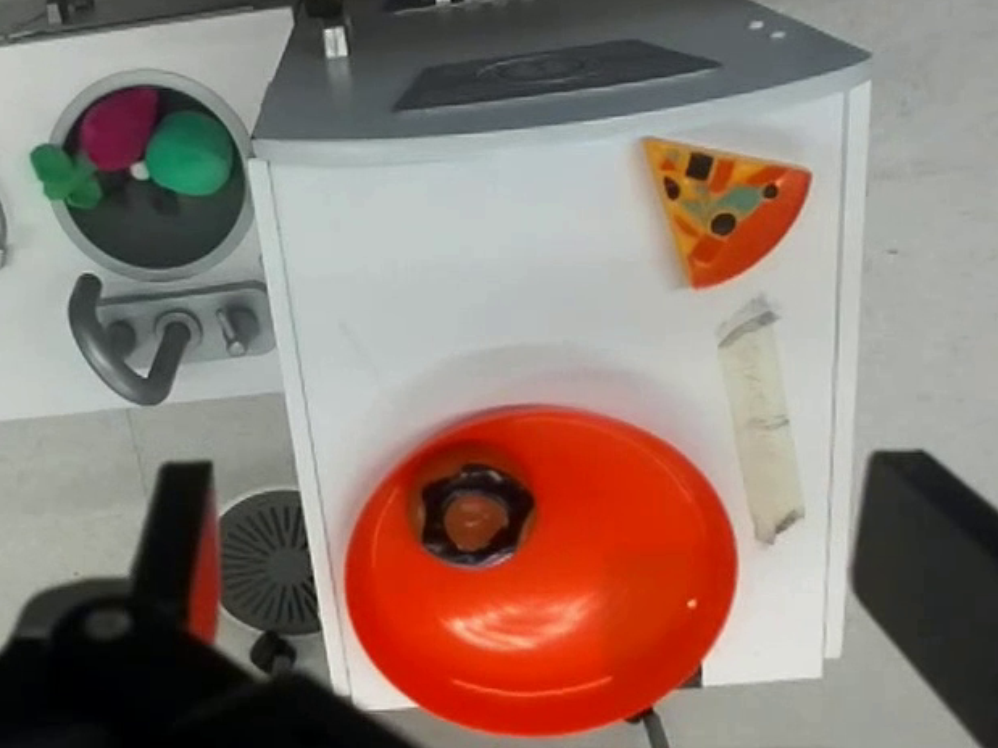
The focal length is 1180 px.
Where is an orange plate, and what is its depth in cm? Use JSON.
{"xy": [605, 616], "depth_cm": 59.0}
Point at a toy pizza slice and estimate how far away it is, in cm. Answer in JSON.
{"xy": [731, 211], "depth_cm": 49.1}
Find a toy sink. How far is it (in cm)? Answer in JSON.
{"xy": [171, 229], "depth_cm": 94.1}
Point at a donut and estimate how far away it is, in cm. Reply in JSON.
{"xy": [476, 515], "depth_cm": 54.7}
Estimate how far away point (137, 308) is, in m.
0.948
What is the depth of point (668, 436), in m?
0.548
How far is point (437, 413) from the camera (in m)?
0.553
